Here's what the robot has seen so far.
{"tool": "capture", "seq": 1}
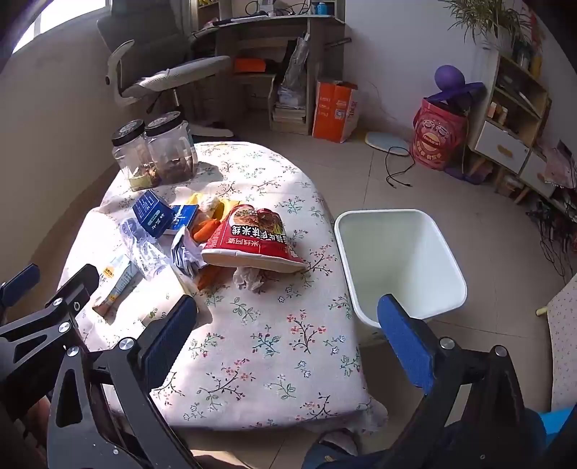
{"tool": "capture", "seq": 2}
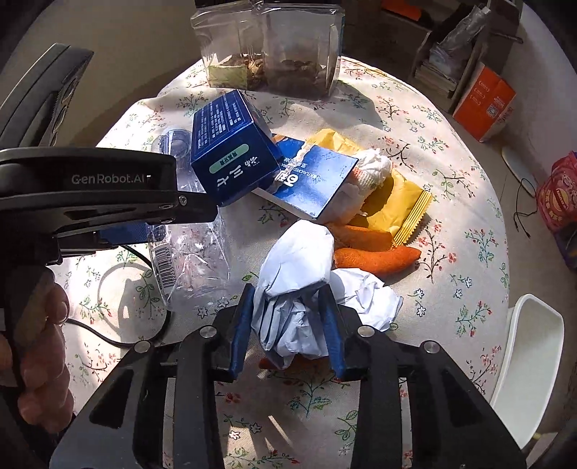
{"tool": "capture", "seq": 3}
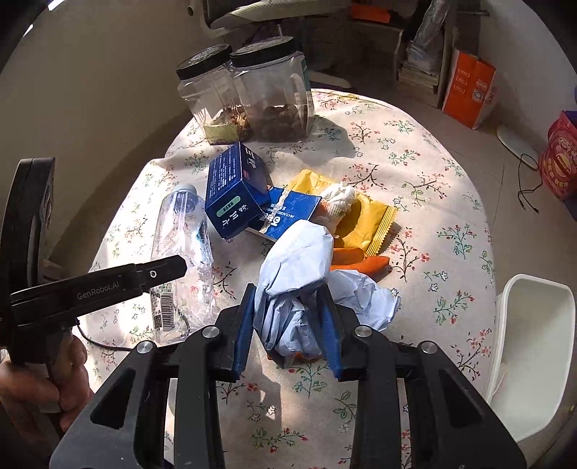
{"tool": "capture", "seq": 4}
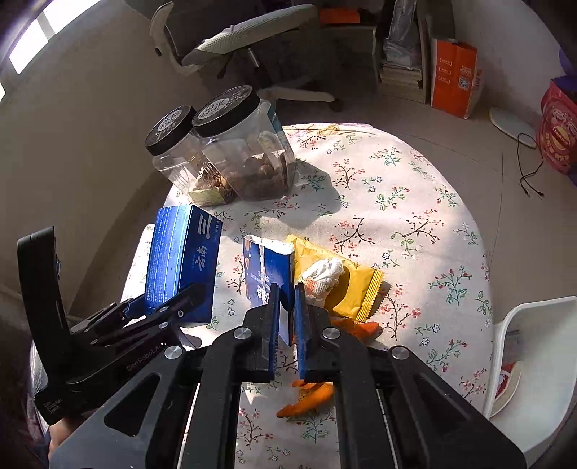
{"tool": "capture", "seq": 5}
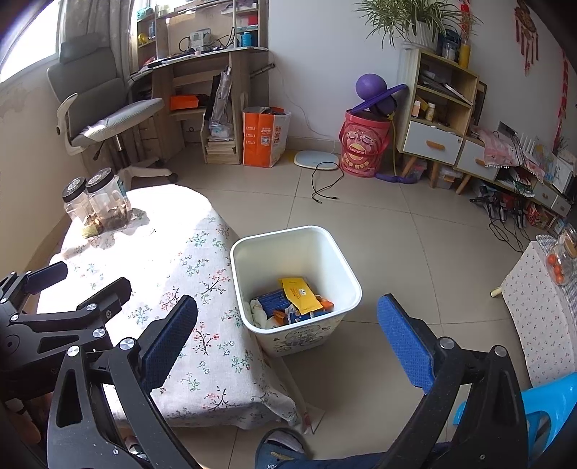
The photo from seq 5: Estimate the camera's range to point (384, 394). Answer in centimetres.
44.6 cm
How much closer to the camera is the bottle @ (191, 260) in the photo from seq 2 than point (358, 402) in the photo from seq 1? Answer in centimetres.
8.2 cm
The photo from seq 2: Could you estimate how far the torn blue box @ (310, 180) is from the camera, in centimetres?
15.1 cm
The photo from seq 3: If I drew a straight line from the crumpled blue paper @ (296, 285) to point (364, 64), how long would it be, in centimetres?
154.4 cm
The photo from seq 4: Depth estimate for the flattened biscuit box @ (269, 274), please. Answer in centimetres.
14.2 cm
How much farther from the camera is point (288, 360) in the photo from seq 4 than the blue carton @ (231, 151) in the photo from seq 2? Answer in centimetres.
8.1 cm
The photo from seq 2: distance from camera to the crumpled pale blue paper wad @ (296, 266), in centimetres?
10.3 cm
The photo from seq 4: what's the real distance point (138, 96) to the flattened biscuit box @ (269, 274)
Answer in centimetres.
112.1 cm
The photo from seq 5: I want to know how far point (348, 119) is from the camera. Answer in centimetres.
105.9 cm
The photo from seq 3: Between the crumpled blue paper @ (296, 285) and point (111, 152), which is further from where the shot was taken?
Point (111, 152)
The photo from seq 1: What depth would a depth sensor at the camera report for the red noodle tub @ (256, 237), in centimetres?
28.2 cm
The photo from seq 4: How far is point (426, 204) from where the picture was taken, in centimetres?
25.6 cm
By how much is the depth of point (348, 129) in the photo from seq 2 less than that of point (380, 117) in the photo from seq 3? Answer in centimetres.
11.0 cm
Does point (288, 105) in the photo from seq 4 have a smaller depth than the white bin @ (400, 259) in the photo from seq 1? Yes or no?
No
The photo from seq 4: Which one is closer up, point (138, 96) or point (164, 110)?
Point (138, 96)
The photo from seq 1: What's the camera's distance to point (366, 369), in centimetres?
44.2 cm
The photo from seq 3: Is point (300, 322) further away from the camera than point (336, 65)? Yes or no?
No
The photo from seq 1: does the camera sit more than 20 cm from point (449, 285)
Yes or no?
Yes
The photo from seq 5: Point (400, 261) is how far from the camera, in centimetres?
78.2 cm
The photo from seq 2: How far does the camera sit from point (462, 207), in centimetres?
18.5 cm
